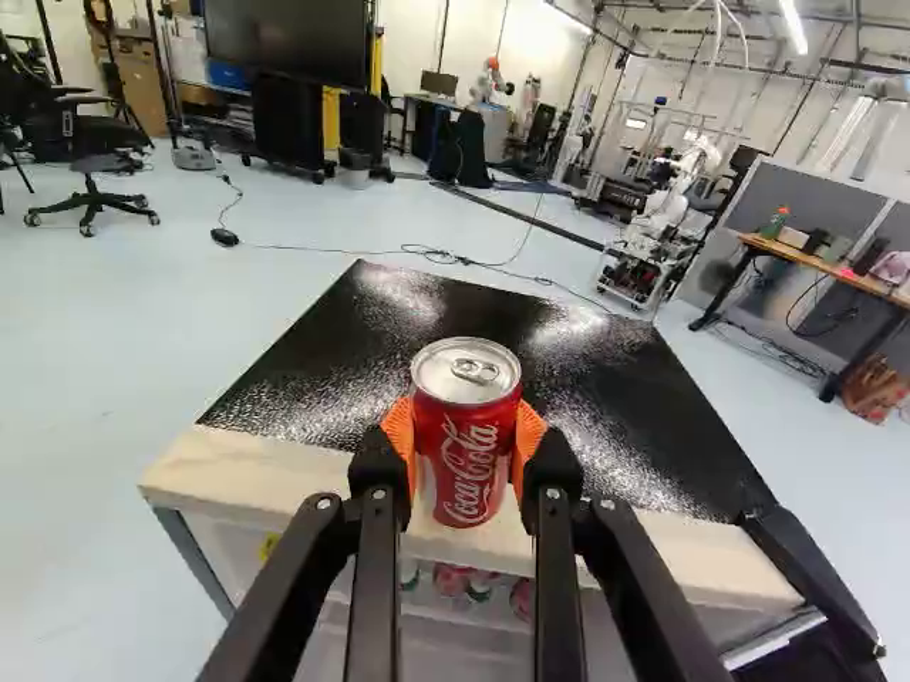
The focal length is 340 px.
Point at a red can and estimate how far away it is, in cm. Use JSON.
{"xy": [465, 377], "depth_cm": 17.8}
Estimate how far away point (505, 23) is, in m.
5.77
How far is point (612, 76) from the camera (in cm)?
645.7
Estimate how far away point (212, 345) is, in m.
1.42
